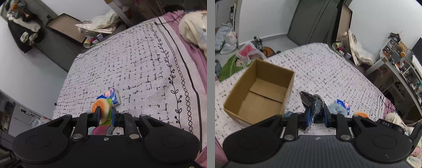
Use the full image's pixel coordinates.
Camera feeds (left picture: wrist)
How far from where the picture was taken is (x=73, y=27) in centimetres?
80.4

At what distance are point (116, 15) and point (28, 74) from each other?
138.6cm

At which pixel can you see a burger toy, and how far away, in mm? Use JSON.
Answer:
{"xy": [101, 110], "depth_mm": 134}

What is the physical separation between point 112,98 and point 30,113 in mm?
1654

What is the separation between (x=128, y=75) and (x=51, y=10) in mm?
1202

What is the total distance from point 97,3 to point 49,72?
4.200 ft

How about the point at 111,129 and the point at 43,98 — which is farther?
the point at 43,98

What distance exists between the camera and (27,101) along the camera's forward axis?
1010 millimetres

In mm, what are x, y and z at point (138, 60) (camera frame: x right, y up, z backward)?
(109, 85, -307)

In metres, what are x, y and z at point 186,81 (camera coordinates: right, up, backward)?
(0.199, 0.010, -0.178)

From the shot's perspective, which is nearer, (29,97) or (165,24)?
(165,24)

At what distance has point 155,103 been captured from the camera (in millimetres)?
201

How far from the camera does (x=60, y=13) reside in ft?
2.63

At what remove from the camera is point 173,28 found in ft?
0.90

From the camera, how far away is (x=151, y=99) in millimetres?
209

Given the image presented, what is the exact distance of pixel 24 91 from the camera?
0.99m

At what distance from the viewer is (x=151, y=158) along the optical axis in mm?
35

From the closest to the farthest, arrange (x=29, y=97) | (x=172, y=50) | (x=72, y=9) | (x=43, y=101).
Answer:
1. (x=172, y=50)
2. (x=72, y=9)
3. (x=29, y=97)
4. (x=43, y=101)
